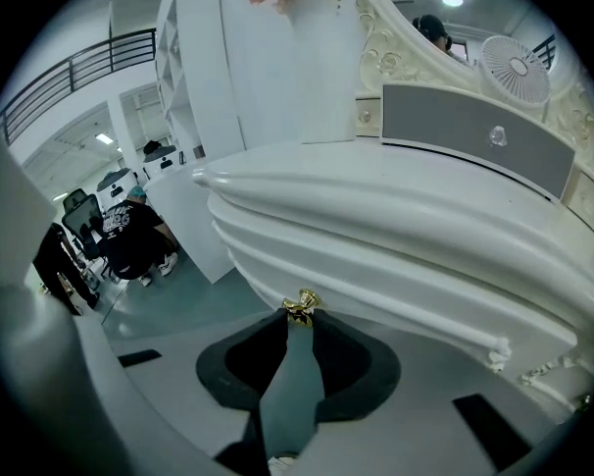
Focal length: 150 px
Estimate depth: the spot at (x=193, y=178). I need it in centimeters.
22.6 cm
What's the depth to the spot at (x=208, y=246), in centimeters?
85.8 cm
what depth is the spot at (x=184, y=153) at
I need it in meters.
1.003 m
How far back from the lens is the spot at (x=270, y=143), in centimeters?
64.1 cm
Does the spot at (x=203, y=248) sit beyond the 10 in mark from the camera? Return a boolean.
true
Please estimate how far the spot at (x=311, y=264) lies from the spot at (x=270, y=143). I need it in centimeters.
73.2 cm
